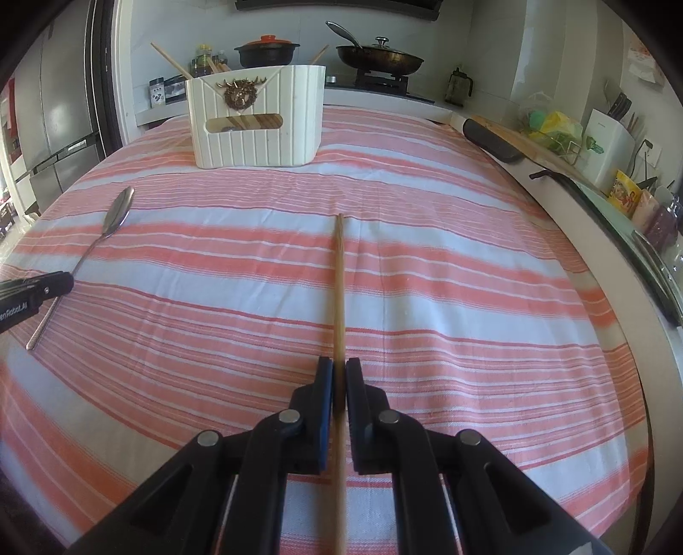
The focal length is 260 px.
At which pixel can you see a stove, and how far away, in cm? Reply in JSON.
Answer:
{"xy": [376, 77], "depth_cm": 67.6}

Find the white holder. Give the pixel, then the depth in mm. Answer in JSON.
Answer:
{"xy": [256, 124], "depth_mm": 237}

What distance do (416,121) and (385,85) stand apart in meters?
0.311

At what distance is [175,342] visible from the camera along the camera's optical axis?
12.6 centimetres

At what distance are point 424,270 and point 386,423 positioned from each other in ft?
0.420

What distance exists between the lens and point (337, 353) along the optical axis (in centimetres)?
12.9

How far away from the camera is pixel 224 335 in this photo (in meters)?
0.132

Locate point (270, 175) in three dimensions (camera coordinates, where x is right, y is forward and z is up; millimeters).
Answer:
(-72, 258, 130)

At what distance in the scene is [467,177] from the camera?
0.315 metres

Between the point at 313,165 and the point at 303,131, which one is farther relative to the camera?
the point at 313,165

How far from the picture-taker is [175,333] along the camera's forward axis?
0.129 meters

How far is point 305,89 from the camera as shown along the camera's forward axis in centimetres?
21.1

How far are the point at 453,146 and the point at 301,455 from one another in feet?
1.817

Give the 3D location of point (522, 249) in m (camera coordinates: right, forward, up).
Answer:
(0.187, 0.214, 0.047)

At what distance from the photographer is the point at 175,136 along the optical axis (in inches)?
15.41

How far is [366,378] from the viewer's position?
125mm

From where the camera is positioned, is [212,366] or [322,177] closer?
[212,366]

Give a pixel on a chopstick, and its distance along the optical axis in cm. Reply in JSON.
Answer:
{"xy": [340, 290], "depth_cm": 15.5}

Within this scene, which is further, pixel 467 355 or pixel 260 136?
pixel 260 136

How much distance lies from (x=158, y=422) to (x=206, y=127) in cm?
30.2
